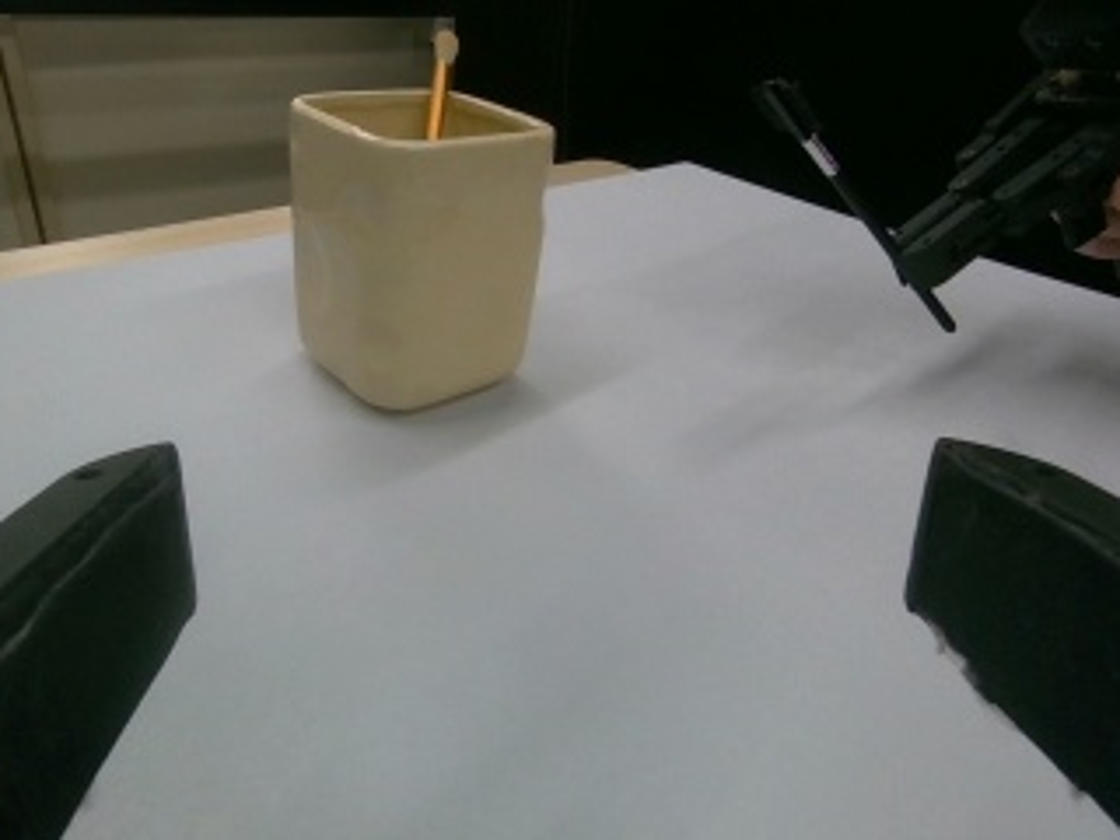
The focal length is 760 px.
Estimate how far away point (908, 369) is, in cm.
38.8
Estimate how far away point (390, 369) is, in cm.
29.2
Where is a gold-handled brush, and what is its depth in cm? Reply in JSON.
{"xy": [442, 36], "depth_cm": 32.0}
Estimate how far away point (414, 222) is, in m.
0.259
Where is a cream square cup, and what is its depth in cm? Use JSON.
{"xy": [418, 211], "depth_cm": 25.8}
